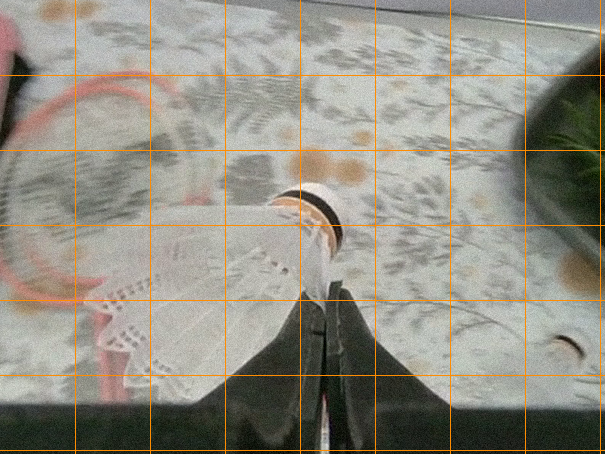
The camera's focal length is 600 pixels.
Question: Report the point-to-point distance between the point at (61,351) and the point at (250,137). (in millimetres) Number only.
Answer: 263

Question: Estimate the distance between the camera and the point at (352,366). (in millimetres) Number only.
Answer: 93

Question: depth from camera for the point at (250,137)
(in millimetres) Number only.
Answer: 599

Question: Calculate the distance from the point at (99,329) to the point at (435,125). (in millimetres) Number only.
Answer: 362

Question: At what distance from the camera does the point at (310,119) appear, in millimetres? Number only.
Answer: 595

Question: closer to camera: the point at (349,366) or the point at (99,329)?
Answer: point at (349,366)

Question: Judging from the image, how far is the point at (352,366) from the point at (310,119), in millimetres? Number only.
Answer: 518

